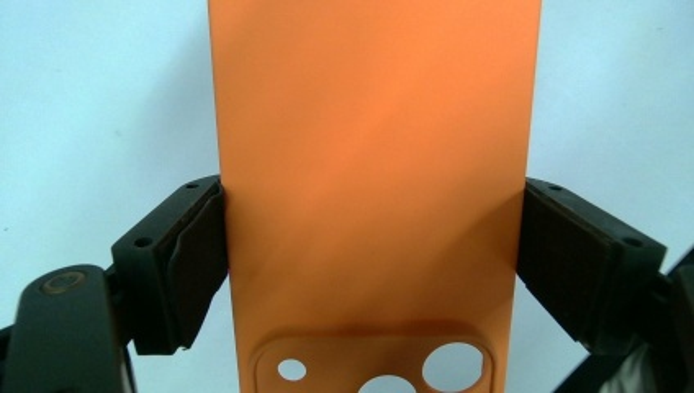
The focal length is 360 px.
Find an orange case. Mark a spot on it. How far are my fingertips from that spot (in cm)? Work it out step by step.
Where the fingertips would meet: pixel (378, 203), depth ≈ 11.2 cm
Orange case: pixel (374, 90), depth ≈ 7.6 cm
Ahead = object depth − fingertip depth = 7.6 − 11.2 = -3.6 cm
Right of the fingertips ≈ -0.4 cm
Down from the fingertips ≈ -2.5 cm
Straight-line distance = √(ahead² + right² + down²) = √((-3.6)² + (-0.4)² + (-2.5)²) = 4.4 cm
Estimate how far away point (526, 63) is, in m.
0.075
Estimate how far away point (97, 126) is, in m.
0.177
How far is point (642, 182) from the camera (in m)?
0.183
